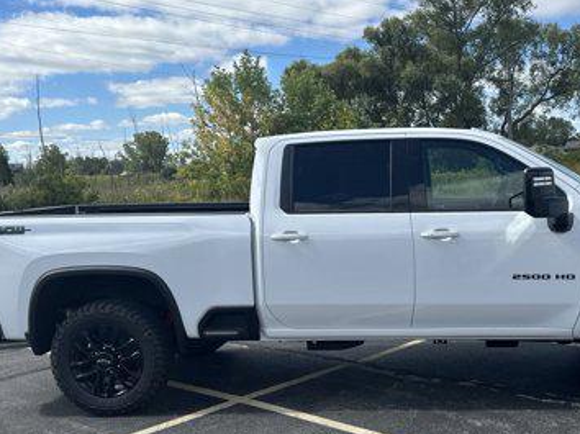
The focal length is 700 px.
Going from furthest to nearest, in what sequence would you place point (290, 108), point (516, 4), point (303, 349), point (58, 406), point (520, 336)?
1. point (516, 4)
2. point (290, 108)
3. point (303, 349)
4. point (58, 406)
5. point (520, 336)

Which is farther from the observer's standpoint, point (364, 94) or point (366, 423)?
point (364, 94)

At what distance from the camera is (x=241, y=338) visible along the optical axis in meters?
4.89

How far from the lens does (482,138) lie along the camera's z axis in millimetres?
4705

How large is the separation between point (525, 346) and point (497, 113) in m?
41.0

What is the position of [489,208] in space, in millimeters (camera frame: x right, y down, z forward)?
(1327, -58, 4572)

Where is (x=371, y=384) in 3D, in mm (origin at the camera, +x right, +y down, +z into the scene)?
(645, 1333, 5499)

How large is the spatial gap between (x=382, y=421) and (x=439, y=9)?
145 ft

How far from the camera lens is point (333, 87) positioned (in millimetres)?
46273

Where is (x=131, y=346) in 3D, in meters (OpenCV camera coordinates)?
(-1.11, 0.92, 5.10)

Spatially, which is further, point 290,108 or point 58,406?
point 290,108

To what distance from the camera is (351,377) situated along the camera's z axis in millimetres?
5722

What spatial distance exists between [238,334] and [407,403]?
1.31 meters

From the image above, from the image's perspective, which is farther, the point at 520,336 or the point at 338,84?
the point at 338,84

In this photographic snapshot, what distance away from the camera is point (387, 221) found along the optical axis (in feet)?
15.3

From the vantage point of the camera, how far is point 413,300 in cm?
465

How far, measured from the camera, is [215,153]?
72.5 feet

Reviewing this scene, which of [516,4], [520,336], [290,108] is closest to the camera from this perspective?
[520,336]

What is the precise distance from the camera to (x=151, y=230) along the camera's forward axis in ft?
16.3

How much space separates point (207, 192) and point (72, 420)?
637 inches

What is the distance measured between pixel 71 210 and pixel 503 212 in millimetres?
3657

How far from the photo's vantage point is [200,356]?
6.70m

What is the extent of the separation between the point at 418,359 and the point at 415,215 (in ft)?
6.48
